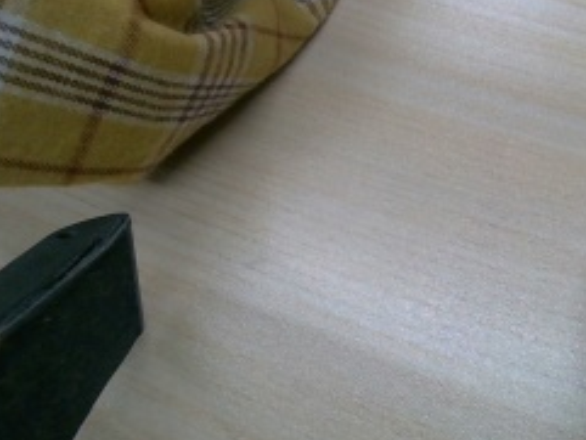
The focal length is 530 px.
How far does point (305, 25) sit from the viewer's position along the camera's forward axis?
5.07 inches

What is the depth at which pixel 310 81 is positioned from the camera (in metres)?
0.129

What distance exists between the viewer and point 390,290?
104mm

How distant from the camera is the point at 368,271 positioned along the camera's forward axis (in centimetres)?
10.7

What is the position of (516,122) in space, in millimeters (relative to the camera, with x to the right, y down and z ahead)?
(52, -22, 116)

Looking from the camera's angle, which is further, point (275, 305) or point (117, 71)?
point (275, 305)

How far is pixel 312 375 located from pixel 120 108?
0.058 meters

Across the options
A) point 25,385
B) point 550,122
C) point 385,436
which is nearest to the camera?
point 25,385

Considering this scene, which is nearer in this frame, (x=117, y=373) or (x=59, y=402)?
(x=59, y=402)

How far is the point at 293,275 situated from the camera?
0.109 metres

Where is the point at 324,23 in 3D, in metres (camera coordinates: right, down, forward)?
(0.008, -0.052, 0.136)

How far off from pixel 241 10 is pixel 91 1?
38 mm

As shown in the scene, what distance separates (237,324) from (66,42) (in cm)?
5.8

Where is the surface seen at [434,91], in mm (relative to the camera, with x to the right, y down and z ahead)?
(34, -31, 123)

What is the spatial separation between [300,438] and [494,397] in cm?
3.6

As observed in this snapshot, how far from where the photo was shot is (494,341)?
9.8 cm

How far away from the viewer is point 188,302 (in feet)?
0.360

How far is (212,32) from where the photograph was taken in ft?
0.316

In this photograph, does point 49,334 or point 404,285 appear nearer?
point 49,334

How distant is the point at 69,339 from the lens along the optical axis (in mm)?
71

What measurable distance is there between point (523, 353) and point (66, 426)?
0.249 ft

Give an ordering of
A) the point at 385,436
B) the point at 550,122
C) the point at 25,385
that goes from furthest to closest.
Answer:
the point at 550,122 → the point at 385,436 → the point at 25,385

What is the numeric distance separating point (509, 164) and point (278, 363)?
0.065 meters
